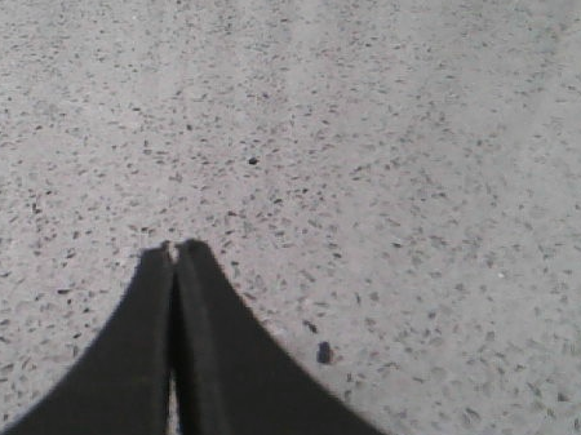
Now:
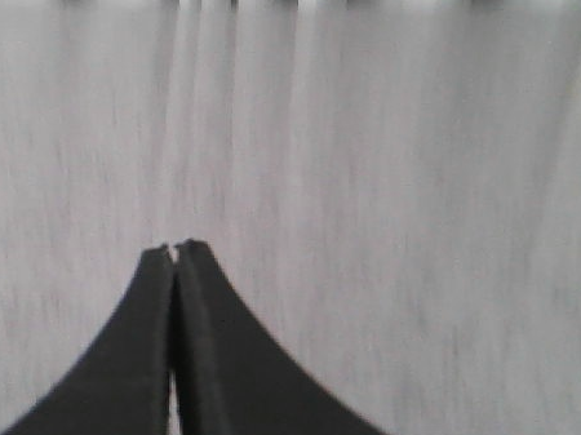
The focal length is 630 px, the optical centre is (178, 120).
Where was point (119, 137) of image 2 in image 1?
out of view
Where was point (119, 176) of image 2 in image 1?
[117, 4]
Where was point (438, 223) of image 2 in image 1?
[463, 41]
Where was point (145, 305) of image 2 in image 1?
on the gripper
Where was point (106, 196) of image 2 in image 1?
[103, 24]
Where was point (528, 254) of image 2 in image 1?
[560, 68]
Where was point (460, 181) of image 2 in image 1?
out of view
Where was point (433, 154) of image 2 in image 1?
out of view
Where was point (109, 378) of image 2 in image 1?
on the gripper
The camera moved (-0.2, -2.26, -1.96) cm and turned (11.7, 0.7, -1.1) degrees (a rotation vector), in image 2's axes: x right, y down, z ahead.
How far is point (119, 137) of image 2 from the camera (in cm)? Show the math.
Same point in image 1: out of view, so can't triangulate
Depth ~ 36.1 cm
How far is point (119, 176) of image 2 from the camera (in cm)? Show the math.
Same point in image 1: (117, 4)
Lens distortion: small
With the camera's turn undone = (117, 4) rotated by (-11.7, -0.7, 1.1) degrees = (111, 133)
Shift in y = 133 - 176 = -43 px
Pixels from centre = 133 - 120 = 13 px
Depth = (focal length * move down - pixels from centre * move ahead) / shift = (630 * (-2.26) - 13 * (-1.96)) / (-43) = (-1423.8 - (-25.48)) / (-43) = -1398.32 / (-43) = 32.5 cm
